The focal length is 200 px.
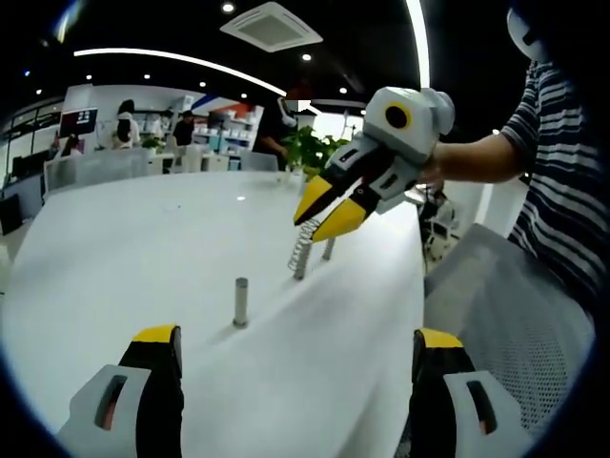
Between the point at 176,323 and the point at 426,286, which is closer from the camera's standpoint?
the point at 176,323

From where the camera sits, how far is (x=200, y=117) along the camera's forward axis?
3.61 metres

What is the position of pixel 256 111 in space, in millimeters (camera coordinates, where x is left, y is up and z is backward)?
(1206, 3362, -4604)

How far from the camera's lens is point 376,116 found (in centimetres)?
16.5

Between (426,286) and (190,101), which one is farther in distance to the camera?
(190,101)

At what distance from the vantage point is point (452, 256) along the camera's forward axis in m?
0.33

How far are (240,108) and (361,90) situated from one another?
2985mm

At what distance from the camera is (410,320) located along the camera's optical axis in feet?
0.78

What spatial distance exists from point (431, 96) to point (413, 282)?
12.59 inches

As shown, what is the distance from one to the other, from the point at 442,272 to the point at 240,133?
5329 millimetres

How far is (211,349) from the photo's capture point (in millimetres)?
152

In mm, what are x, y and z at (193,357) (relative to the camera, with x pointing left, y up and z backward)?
(97, -108, -137)

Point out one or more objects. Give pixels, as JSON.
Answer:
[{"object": "spring", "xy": [300, 250]}, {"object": "dark-and-white striped sleeve", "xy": [523, 122]}]

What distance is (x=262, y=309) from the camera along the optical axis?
8.65 inches

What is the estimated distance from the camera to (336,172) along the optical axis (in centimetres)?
18.5

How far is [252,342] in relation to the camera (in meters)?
0.17

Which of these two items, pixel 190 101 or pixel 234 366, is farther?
pixel 190 101
